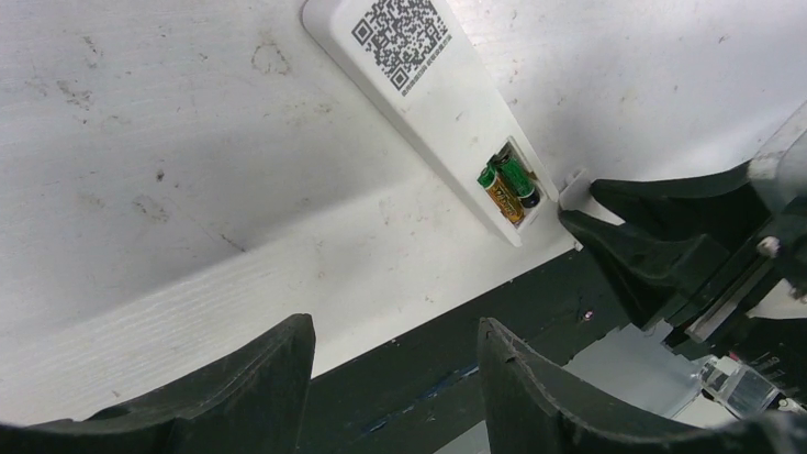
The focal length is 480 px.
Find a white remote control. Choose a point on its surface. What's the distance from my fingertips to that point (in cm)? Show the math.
Where the fingertips would meet: pixel (394, 324), depth: about 14.9 cm
White remote control: pixel (432, 99), depth: about 16.3 cm
Ahead = object depth - fingertip depth = 16.3 - 14.9 = 1.4 cm
Right of the fingertips: about 1.2 cm
Down from the fingertips: about -7.5 cm
Distance = sqrt(ahead^2 + right^2 + down^2) = sqrt(1.4^2 + 1.2^2 + (-7.5)^2) = 7.7 cm
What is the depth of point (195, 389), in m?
0.086
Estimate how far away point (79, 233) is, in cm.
13.8
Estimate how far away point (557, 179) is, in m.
0.267
